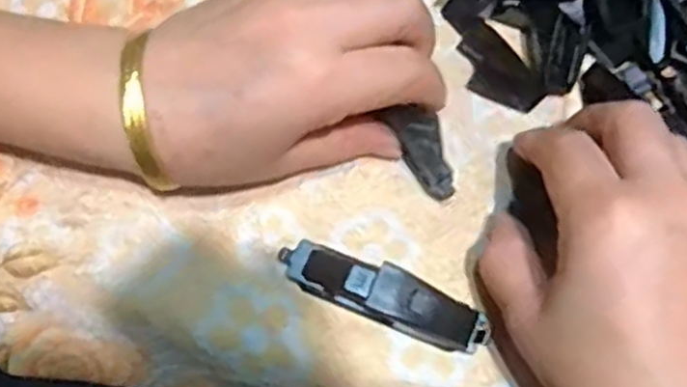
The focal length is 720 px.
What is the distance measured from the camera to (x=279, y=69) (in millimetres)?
235

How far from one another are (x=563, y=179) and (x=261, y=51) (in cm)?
10.7

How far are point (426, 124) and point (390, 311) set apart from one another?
76 mm

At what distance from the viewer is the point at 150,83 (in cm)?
24.3

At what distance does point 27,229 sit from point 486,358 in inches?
7.45

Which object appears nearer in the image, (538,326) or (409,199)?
(538,326)

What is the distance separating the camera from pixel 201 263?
11.16 inches

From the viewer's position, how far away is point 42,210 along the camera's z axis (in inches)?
11.43

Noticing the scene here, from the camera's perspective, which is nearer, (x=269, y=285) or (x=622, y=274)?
(x=622, y=274)

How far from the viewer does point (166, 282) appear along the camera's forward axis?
281 mm

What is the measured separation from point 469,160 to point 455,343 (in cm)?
7.6

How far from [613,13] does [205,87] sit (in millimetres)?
167

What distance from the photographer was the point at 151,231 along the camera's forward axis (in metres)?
0.287

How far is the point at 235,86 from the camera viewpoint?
0.237 m

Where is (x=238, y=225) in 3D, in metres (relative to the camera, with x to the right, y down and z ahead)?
(-0.042, 0.013, 0.290)

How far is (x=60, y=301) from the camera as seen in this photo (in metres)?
0.285

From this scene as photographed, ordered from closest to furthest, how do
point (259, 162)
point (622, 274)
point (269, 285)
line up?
point (622, 274), point (259, 162), point (269, 285)

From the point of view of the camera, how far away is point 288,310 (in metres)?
0.280

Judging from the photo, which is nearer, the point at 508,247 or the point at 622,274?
the point at 622,274

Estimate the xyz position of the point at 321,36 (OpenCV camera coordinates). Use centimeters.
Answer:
(-0.7, -5.1, 23.8)

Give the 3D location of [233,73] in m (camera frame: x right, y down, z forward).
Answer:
(-0.036, -0.039, 0.238)

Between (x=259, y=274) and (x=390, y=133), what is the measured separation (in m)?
0.076

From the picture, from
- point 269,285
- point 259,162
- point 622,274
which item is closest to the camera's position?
point 622,274
